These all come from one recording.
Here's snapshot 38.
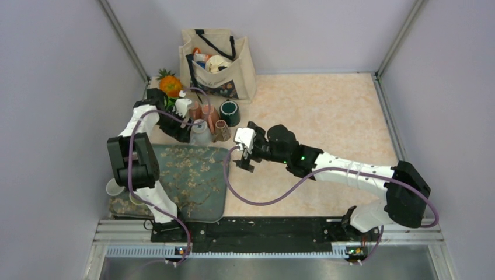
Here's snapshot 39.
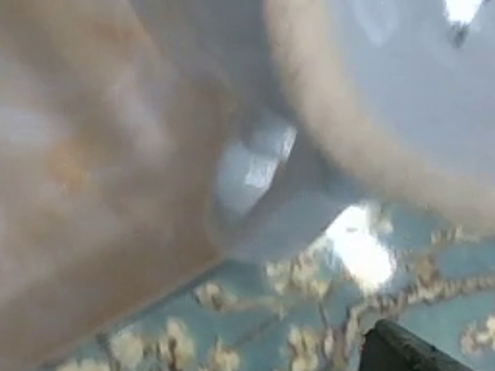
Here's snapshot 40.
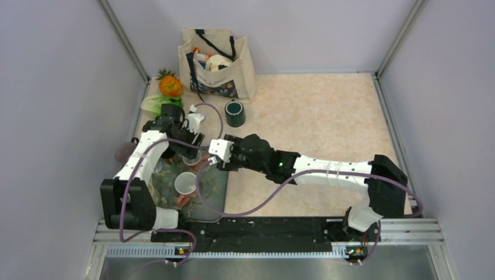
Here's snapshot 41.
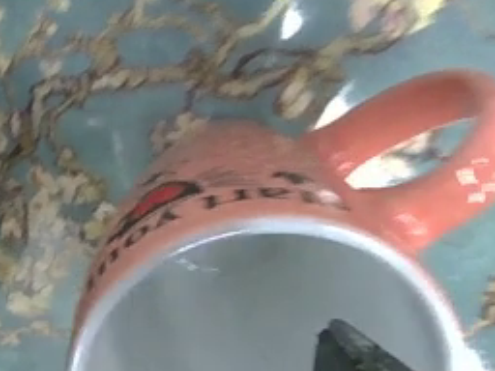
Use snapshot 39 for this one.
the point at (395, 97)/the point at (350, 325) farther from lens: The point at (350, 325).
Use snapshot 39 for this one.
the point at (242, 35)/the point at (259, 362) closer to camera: The point at (242, 35).
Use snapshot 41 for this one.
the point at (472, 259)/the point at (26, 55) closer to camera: The point at (26, 55).
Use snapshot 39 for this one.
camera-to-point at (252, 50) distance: 10.2 centimeters.
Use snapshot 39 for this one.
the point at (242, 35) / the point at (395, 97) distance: 2.0 centimeters.
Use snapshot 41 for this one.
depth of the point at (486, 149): 15.0 centimeters.
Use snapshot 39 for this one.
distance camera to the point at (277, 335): 21.2 centimeters.
